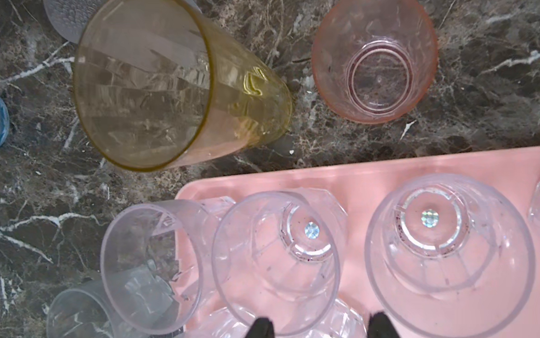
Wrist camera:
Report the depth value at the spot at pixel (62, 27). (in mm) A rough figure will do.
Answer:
Somewhere near 248 mm.
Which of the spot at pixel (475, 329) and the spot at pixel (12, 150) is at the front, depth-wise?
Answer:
The spot at pixel (475, 329) is in front.
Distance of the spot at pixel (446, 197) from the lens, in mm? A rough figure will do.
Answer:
That's 225 mm.
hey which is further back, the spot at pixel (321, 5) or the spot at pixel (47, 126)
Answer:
I'd go with the spot at pixel (47, 126).
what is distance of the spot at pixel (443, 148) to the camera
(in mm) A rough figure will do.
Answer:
227 mm, roughly.
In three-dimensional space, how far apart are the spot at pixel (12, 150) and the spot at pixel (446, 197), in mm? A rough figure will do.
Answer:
approx 484 mm
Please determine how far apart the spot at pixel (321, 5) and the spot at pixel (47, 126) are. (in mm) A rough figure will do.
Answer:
Best guess: 335 mm.
